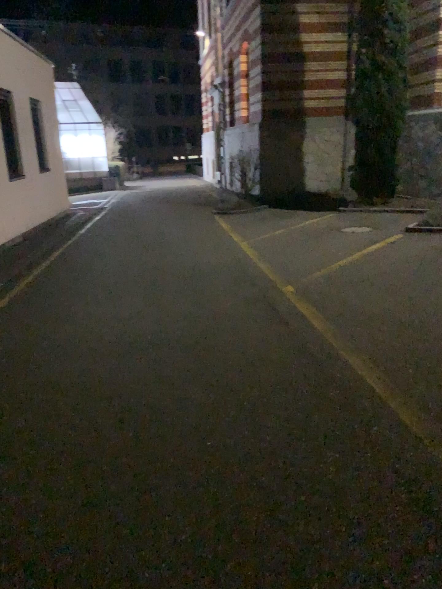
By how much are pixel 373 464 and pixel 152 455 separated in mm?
1103

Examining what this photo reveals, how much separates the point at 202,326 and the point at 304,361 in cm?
111

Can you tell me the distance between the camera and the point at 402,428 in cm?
256

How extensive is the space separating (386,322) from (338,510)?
2.31 m

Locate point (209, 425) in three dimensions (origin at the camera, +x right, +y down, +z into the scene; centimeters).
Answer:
(-6, 78, 278)

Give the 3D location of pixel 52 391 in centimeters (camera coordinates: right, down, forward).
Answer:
(-112, 69, 328)

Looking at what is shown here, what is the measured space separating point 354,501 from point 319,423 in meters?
0.62

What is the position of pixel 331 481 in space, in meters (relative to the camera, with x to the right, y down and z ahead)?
(0.51, 0.89, 2.25)

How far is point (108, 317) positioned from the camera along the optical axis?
184 inches

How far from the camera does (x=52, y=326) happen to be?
451cm

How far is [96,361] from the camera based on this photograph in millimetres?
3727

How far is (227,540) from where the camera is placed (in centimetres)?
196

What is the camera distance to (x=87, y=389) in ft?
10.8

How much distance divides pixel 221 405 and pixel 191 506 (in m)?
0.88

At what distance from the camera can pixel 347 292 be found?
489 cm

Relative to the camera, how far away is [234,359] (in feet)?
11.9

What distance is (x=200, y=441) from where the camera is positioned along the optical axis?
2631mm
